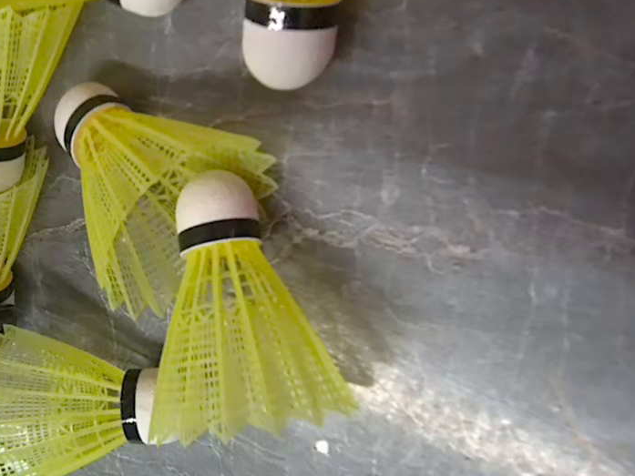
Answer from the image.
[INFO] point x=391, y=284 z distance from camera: 206 mm
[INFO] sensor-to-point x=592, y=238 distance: 189 mm
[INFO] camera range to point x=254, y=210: 198 mm
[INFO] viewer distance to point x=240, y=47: 210 mm
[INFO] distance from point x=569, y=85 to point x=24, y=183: 182 mm
